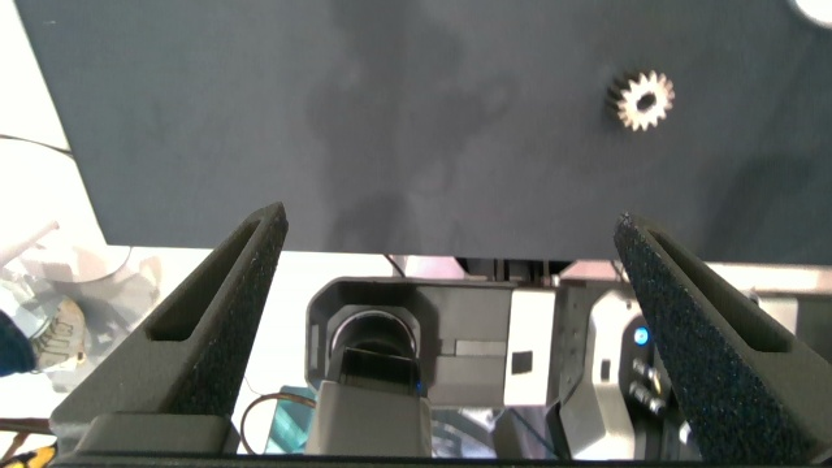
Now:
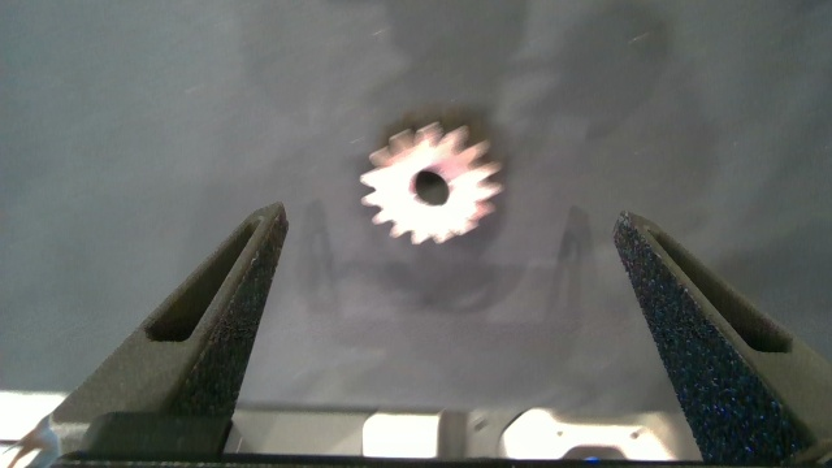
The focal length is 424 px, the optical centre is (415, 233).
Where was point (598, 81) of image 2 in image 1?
[709, 63]
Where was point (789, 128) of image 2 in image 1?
[782, 90]
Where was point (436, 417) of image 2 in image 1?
[553, 296]
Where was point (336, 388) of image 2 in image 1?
[532, 240]
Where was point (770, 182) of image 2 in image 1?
[772, 116]
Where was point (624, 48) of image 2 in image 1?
[722, 50]
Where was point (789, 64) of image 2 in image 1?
[783, 61]
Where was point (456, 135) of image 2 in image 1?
[664, 78]
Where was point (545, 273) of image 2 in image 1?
[666, 162]
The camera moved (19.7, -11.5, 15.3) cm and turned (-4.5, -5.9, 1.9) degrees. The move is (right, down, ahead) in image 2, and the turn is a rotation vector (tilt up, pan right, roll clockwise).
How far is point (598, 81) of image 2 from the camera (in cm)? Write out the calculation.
In image 1: (709, 63)
Lens distortion: small
With the camera's turn undone = (709, 63) rotated by (4.5, 5.9, -1.9) degrees = (785, -5)
Parallax in x = 785 − 598 = 187 px
Pixels from centre = 785 − 415 = 370 px
Depth = (focal length × move right − pixels from centre × move ahead) ÷ parallax = (424 × 19.7 − 370 × 15.3) ÷ 187 = (8352.8 − 5661) ÷ 187 = 2691.8 ÷ 187 = 14.4 cm
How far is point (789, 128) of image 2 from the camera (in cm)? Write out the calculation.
In image 1: (782, 90)
Lens distortion: small
With the camera's turn undone = (782, 90) rotated by (4.5, 5.9, -1.9) degrees = (875, 19)
Parallax in y = 19 − 128 = -109 px
Pixels from centre = 19 − 233 = -214 px
Depth = (focal length × move down − pixels from centre × move ahead) ÷ parallax = (424 × (-11.5) − (-214) × 15.3) ÷ (-109) = (-4876 − (-3274.2)) ÷ (-109) = -1601.8 ÷ (-109) = 14.7 cm
